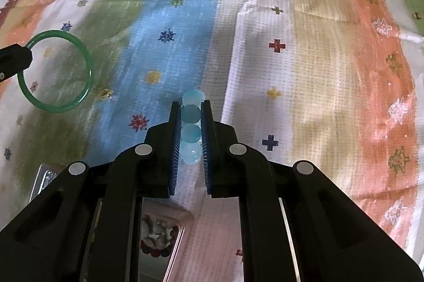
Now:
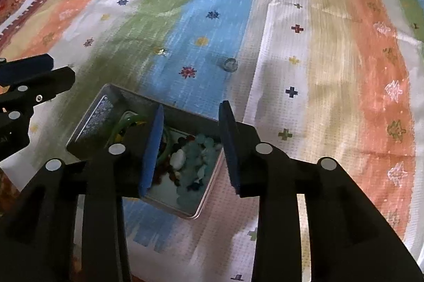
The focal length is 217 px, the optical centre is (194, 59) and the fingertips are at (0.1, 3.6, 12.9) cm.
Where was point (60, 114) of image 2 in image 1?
[19, 176]
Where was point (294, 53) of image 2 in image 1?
[273, 83]
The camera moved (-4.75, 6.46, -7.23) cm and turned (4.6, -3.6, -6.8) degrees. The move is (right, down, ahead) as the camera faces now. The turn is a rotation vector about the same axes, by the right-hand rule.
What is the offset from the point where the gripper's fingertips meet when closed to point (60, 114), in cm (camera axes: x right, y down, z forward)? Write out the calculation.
In image 1: (19, 176)
Lens distortion: too large to triangulate
Depth by eye ≈ 26.5 cm
Right of the camera ≈ -19.6 cm
Down from the camera ≈ 8.0 cm
Offset = (right, down, depth) - fingertips = (-19.6, 8.0, 26.5) - (0.1, 3.6, 12.9) = (-19.7, 4.4, 13.6) cm
If I closed now, would that point be between the fingertips? no
